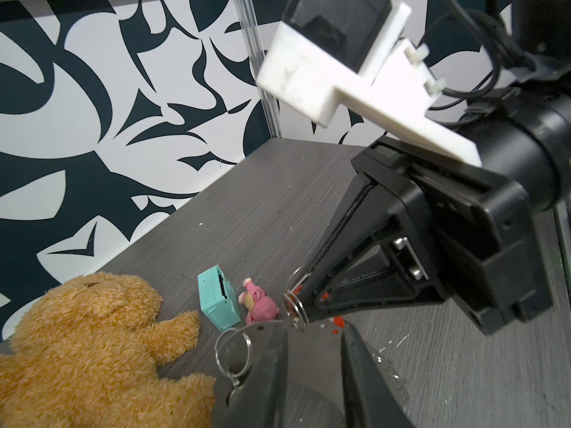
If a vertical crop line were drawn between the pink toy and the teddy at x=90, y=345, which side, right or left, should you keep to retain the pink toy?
right
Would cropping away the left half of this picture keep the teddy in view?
no
